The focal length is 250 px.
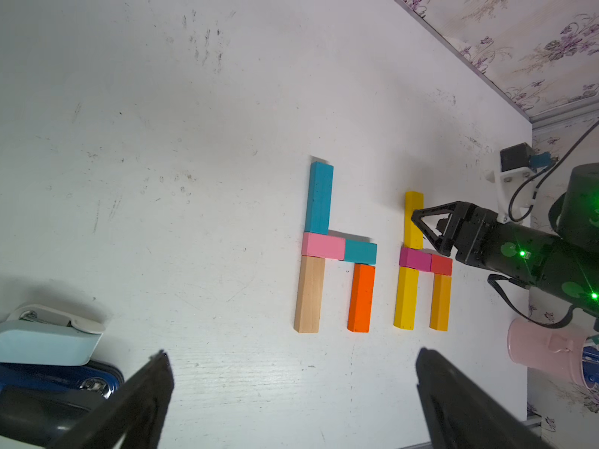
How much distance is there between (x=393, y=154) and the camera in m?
0.421

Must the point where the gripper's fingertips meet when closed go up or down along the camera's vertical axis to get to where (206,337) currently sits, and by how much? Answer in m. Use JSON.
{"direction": "down", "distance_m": 0.065}

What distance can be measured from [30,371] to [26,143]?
0.173 metres

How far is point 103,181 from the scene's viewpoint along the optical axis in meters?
0.237

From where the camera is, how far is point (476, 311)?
1.687 feet

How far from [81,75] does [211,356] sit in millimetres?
290

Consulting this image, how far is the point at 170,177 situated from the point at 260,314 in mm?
177

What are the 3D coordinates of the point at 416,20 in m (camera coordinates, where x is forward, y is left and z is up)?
(0.472, -0.221, 0.362)

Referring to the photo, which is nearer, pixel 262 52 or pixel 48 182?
pixel 48 182

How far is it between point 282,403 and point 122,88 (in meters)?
0.372

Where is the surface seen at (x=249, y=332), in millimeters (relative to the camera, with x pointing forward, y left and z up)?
(296, 58, -119)

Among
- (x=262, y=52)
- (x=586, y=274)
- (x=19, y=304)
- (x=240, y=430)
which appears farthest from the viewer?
(x=262, y=52)

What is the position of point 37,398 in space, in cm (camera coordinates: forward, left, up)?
(17.4, 18.1, -11.3)

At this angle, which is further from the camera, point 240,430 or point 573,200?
point 240,430

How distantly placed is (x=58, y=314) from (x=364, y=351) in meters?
0.356

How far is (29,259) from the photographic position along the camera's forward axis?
0.694 feet

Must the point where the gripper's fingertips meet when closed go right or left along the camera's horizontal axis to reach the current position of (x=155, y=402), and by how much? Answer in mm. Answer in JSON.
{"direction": "left", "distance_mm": 48}

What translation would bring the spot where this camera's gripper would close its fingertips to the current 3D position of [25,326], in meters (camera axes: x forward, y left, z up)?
(0.085, 0.197, -0.020)

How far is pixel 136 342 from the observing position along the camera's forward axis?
0.244 meters

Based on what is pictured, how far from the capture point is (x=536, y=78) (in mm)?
611

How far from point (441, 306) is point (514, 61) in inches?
22.28

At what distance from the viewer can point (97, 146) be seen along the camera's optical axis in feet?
0.775

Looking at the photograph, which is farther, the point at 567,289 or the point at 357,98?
the point at 357,98

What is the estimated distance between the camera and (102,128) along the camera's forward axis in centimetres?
23.8

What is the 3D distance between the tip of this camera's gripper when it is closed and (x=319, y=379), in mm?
282

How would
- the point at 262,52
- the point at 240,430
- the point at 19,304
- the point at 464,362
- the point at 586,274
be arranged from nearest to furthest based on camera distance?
the point at 19,304
the point at 586,274
the point at 240,430
the point at 262,52
the point at 464,362

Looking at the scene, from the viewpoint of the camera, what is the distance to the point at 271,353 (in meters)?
0.307
